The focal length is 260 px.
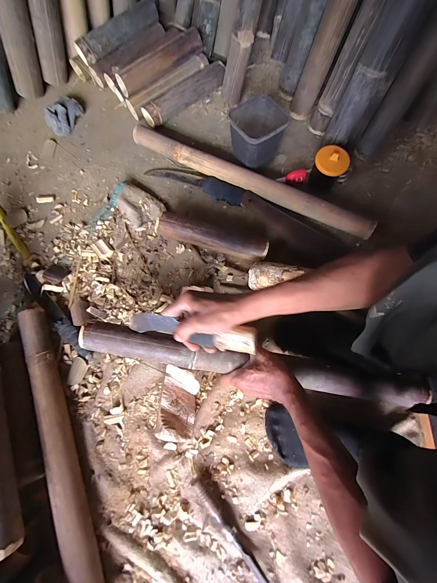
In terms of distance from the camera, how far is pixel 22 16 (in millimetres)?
638

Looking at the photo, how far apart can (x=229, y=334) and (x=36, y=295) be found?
19.04 inches

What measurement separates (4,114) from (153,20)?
52.1cm

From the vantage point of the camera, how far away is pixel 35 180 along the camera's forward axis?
0.709 metres

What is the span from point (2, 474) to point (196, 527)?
341 millimetres

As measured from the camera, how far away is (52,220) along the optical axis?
67.2 cm

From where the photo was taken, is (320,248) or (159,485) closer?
(159,485)

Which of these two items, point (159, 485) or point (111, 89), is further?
point (111, 89)

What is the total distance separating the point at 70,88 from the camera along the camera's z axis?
2.556ft

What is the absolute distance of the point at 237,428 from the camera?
1.704 ft

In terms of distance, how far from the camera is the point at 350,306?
0.372 m

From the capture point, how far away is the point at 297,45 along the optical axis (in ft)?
2.180

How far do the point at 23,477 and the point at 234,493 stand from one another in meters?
0.377

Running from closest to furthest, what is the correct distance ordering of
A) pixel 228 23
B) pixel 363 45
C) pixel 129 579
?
pixel 129 579 < pixel 363 45 < pixel 228 23

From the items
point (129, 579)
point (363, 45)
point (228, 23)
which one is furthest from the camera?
point (228, 23)

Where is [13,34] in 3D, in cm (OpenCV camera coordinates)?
(-51.9, -64.9, 65.0)

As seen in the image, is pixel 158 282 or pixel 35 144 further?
pixel 35 144

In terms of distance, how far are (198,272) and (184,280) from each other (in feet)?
0.126

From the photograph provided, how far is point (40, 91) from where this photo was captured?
763 mm

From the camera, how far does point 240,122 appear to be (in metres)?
0.635

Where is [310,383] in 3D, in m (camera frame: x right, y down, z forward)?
(0.170, 0.171, 0.478)

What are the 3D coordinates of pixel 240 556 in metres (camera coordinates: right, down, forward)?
(0.039, 0.469, 0.455)

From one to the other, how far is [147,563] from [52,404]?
0.330 m
